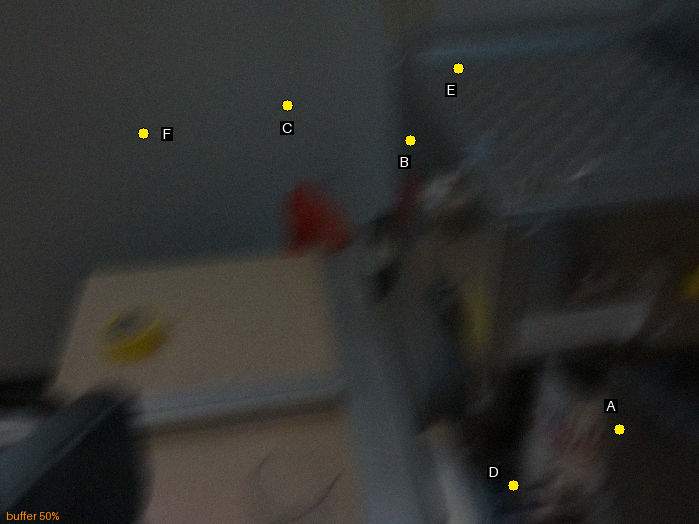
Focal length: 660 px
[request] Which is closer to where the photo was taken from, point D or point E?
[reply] point E
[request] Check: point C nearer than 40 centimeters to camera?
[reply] no
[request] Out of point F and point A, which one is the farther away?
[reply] point F
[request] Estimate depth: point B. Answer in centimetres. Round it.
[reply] 46 centimeters
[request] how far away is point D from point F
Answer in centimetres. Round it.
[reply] 64 centimeters
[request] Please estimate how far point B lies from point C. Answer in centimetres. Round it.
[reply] 45 centimeters
